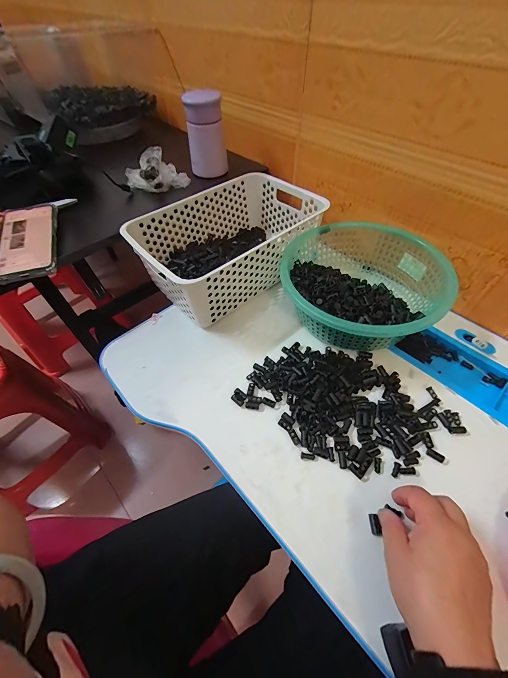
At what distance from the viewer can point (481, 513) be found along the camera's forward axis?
30.1 cm

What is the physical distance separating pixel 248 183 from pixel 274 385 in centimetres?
42.3

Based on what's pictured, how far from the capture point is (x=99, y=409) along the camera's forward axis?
1.086 meters

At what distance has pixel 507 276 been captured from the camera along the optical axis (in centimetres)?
40.0

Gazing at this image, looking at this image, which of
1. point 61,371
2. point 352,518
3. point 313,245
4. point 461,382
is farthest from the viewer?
point 61,371

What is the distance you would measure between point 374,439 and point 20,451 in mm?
1231

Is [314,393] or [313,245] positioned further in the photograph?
[313,245]

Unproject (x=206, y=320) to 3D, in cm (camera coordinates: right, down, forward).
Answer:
(-7.5, -2.9, 45.2)

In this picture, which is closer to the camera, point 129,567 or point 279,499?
point 279,499

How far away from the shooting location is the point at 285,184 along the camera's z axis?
54.5 centimetres

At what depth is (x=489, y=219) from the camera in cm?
38.3

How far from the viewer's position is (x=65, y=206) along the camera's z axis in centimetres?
50.0

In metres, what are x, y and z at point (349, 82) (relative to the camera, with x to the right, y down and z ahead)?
(0.141, -0.381, 0.425)

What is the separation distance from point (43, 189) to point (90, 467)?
0.832 metres

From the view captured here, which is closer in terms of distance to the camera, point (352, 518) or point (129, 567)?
point (352, 518)

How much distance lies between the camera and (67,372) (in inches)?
46.31

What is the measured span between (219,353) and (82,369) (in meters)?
1.020

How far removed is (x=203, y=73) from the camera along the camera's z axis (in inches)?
33.24

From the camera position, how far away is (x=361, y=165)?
47.6 centimetres

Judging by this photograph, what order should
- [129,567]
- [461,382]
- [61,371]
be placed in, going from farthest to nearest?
[61,371] → [461,382] → [129,567]

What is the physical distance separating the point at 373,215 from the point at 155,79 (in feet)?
2.706

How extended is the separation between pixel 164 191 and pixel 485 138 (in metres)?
0.489

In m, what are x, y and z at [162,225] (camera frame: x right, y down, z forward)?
(-0.161, -0.199, 0.502)
